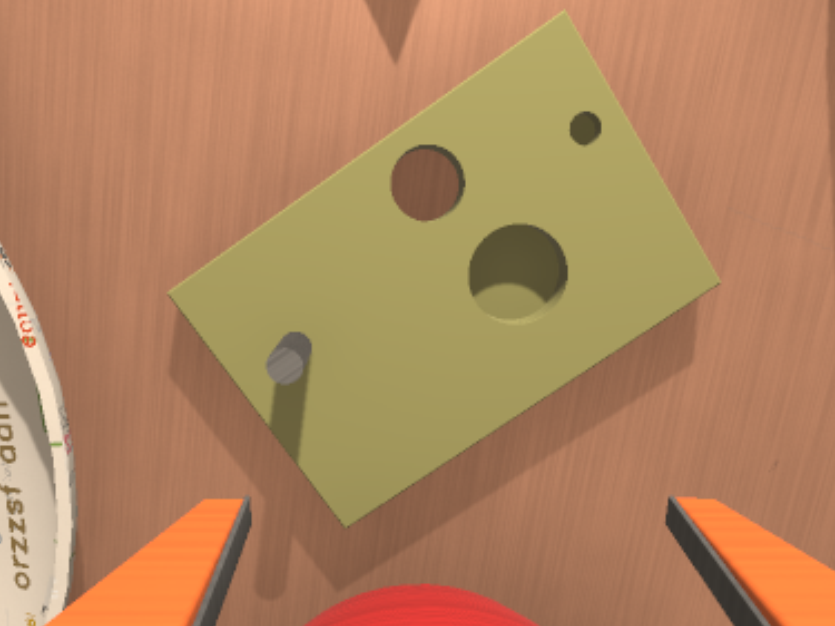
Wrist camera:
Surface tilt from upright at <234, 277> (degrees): 90 degrees
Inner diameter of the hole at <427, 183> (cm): 1.9 cm
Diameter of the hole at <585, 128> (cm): 0.8 cm
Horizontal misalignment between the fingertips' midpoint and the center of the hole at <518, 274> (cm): 3.9 cm
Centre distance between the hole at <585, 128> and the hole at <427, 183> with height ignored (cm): 4.1 cm
